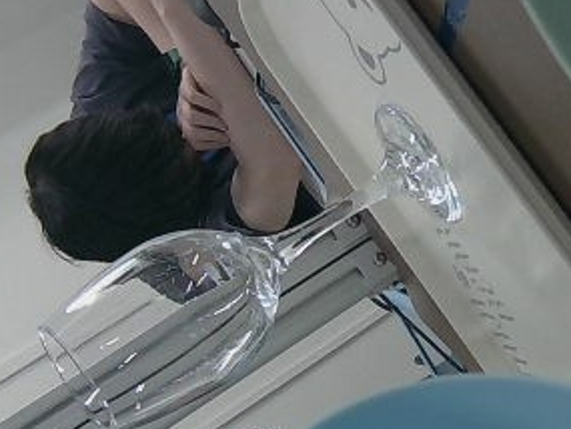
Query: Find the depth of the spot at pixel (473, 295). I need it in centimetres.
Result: 52.8 cm.
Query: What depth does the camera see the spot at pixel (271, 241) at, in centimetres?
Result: 46.5 cm.
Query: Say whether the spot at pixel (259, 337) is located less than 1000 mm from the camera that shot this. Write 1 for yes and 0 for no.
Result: 1
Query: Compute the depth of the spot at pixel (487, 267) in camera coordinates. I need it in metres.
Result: 0.471 m.
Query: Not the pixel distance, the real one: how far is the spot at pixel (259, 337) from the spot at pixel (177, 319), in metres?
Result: 0.041 m.
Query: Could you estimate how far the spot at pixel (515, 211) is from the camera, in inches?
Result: 15.4 in.
